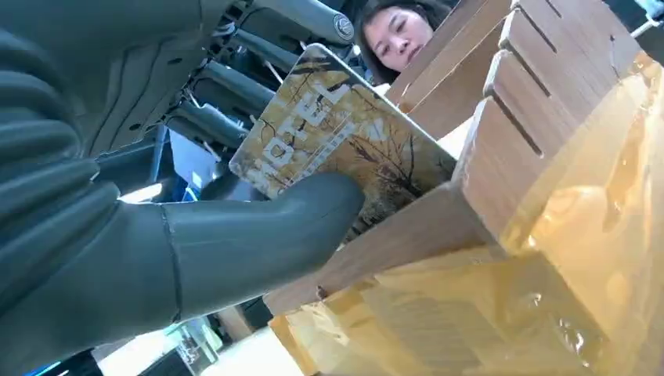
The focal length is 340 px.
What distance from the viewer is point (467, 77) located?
144 millimetres

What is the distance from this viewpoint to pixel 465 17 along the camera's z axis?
0.174m
